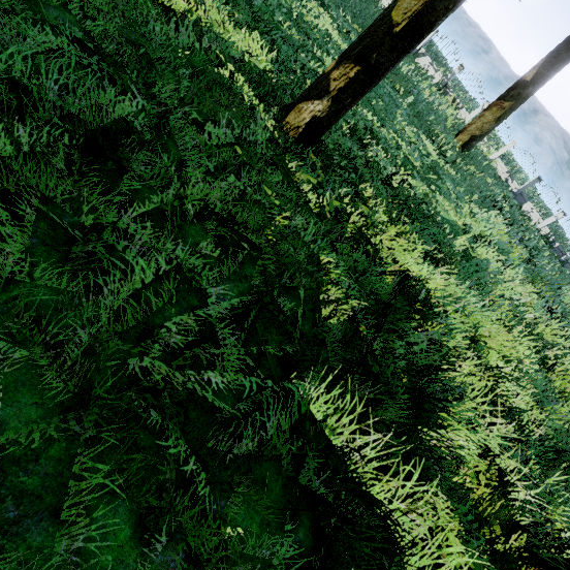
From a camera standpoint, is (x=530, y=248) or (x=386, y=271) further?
(x=530, y=248)

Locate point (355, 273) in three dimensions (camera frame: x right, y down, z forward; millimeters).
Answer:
(1192, -197, 5517)

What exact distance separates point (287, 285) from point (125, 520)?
9.22 ft

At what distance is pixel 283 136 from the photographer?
230 inches

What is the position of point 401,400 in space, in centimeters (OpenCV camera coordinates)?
(156, 155, 440)

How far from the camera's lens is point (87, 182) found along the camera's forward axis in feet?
9.87

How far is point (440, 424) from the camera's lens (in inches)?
172

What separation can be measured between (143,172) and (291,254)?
209cm

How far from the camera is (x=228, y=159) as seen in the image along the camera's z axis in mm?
4545

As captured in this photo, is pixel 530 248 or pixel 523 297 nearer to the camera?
pixel 523 297

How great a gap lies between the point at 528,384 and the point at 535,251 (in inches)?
561

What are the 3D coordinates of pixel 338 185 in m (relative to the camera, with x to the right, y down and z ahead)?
(1.06, -1.96, 6.51)

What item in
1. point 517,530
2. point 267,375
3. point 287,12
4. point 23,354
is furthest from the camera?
point 287,12

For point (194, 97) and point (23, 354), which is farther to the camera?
point (194, 97)

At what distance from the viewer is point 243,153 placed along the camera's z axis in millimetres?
4644

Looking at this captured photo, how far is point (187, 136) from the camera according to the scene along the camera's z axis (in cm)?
416

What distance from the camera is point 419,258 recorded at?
687cm

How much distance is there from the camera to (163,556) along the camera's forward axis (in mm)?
2249

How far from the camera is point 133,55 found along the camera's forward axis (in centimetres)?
428

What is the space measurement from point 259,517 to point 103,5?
6.05 metres

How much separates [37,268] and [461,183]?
650 inches

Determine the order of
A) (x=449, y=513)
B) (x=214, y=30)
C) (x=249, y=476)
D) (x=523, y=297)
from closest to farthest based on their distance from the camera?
(x=249, y=476) < (x=449, y=513) < (x=214, y=30) < (x=523, y=297)

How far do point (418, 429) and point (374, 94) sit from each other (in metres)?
11.6
